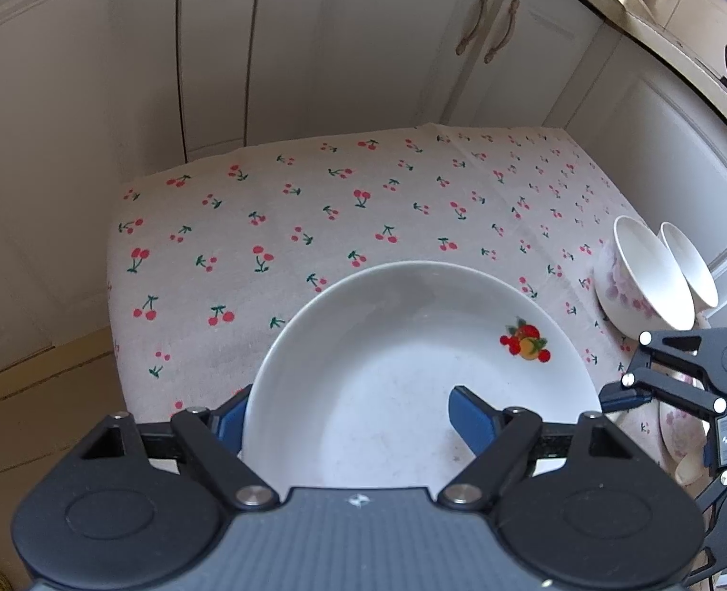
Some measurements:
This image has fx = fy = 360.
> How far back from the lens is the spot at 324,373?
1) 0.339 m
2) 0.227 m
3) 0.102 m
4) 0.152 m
4)
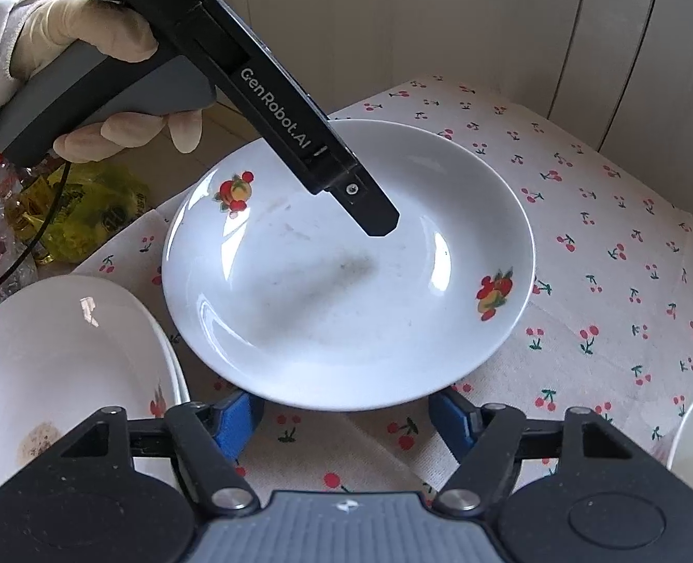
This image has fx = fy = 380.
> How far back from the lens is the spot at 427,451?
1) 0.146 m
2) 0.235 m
1)
